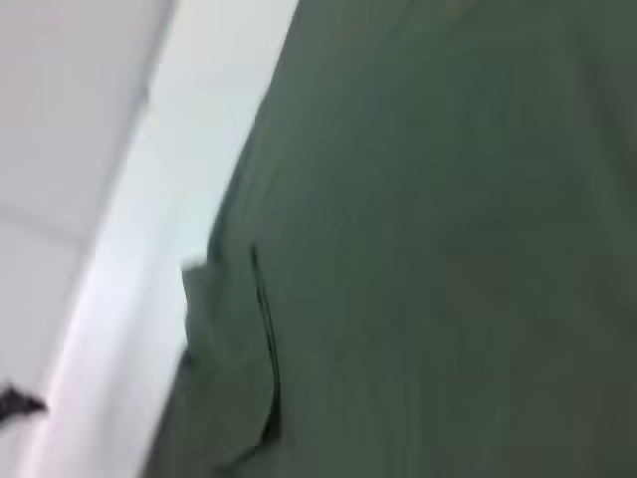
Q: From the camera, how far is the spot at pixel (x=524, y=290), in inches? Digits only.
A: 12.8
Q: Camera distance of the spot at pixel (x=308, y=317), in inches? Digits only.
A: 17.2
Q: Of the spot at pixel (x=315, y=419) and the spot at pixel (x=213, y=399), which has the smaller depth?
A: spot at pixel (x=315, y=419)
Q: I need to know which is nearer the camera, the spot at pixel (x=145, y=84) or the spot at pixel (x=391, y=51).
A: spot at pixel (x=391, y=51)
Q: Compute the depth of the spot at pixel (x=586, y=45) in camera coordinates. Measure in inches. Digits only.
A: 14.0
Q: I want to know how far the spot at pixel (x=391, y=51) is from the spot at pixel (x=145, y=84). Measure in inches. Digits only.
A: 17.5
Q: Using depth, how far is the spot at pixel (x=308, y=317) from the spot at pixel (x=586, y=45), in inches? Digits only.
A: 9.9
